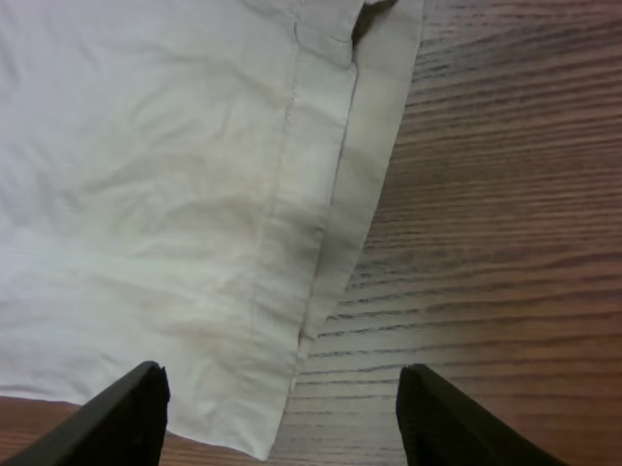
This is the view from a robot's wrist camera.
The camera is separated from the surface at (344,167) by 19.3 cm.
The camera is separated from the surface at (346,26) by 17.8 cm.
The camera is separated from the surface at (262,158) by 19.7 cm.
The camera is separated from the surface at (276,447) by 23.8 cm.
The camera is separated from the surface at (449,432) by 7.0 cm.
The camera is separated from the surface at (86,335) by 23.7 cm.
